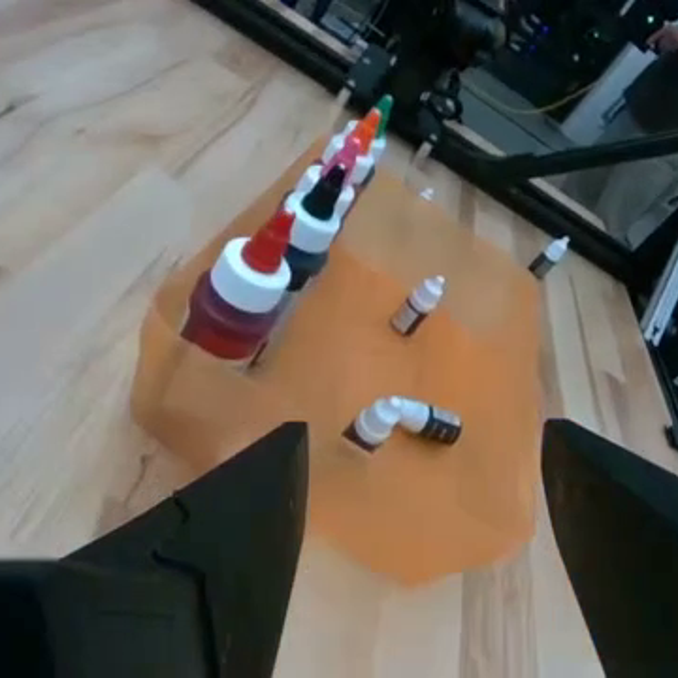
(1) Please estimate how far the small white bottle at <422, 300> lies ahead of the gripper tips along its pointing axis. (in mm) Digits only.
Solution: 301
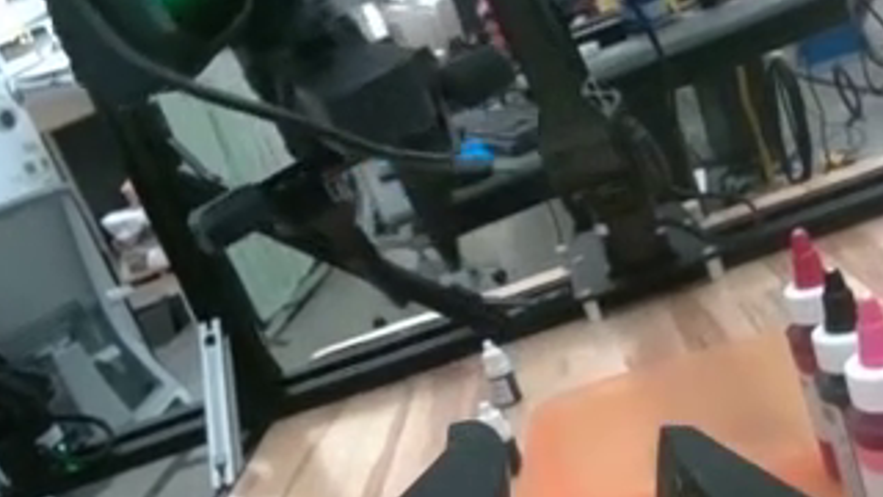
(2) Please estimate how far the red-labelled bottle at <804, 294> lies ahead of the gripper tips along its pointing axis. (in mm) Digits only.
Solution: 275
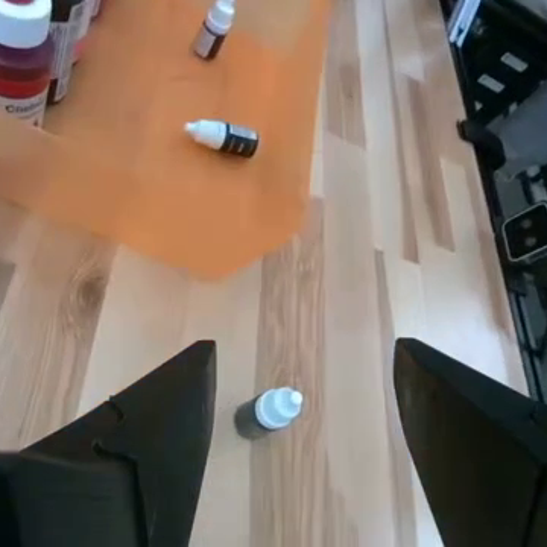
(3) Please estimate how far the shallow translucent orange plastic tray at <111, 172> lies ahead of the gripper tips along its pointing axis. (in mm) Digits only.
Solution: 120
